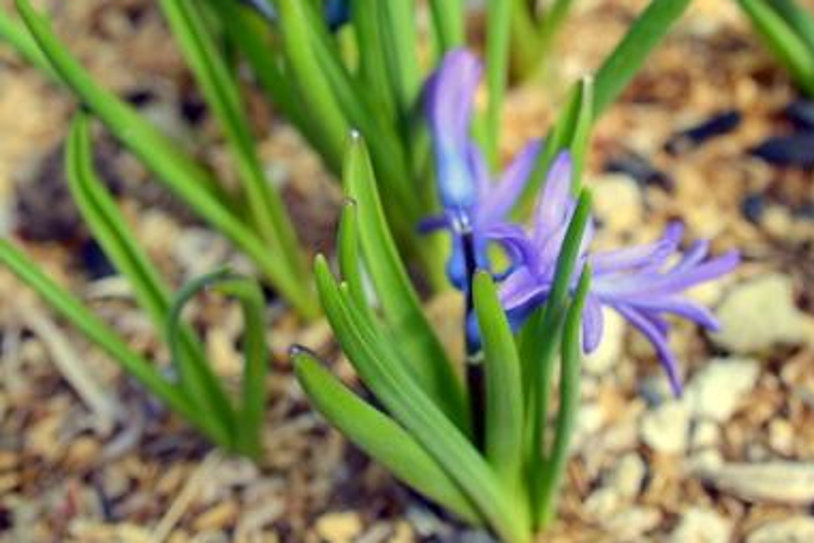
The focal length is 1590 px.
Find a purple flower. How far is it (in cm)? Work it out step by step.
Location: (612, 272)
Edge pixels: (486, 231), (718, 323)
Apparent span = sqrt((718 - 486)^2 + (323 - 231)^2) = 250 px
Real span ≈ 3.7 cm
Depth = focal length * real span / apparent span = 1590 * 3.7 / 250 = 23.5 cm
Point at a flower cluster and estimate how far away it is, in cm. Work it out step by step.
Location: (541, 246)
Edge pixels: (426, 101), (716, 328)
Apparent span = sqrt((716 - 426)^2 + (328 - 101)^2) = 368 px
Real span ≈ 5.5 cm
Depth = focal length * real span / apparent span = 1590 * 5.5 / 368 = 23.8 cm
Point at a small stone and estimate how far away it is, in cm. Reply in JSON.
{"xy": [772, 482], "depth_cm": 27.6}
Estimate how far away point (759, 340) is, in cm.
29.0
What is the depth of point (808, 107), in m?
0.334
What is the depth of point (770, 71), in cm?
34.9
